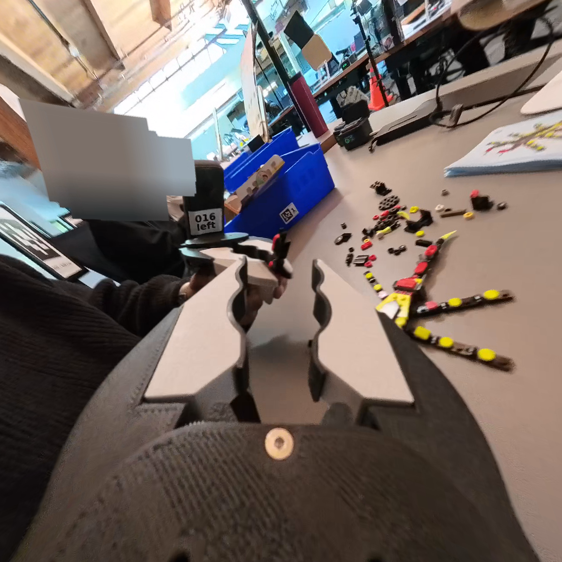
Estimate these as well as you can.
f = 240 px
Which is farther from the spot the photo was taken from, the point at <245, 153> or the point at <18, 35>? the point at <18, 35>
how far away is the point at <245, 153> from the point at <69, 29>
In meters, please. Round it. 4.5 metres
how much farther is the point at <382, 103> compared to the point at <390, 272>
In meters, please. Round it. 2.7 metres
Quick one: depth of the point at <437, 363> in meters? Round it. 0.2 metres
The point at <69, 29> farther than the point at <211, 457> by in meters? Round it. 3.4 metres
